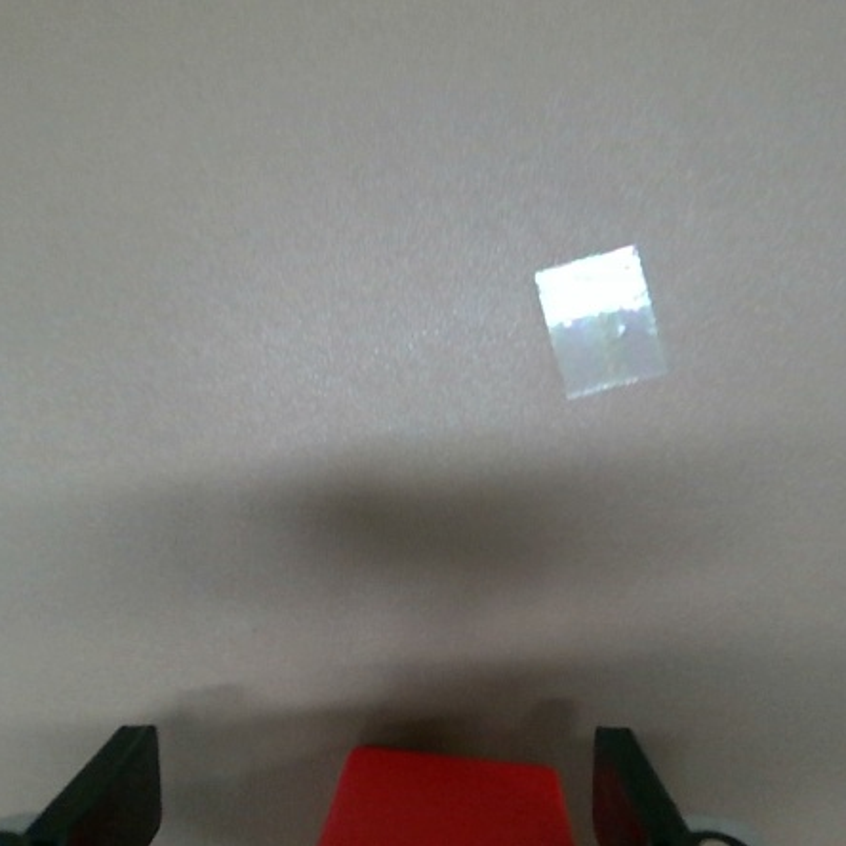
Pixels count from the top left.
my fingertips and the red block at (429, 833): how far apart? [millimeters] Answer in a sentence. Measured at the fingertips, my distance to the red block at (429, 833) is 27 mm.
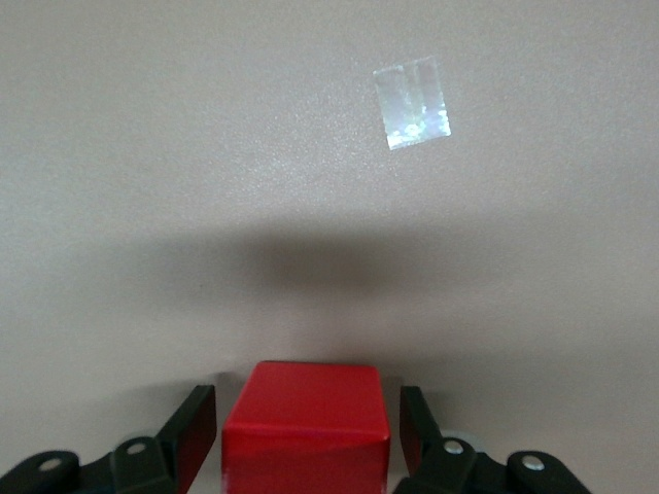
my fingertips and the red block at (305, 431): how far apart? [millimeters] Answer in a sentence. Measured at the fingertips, my distance to the red block at (305, 431) is 54 mm.
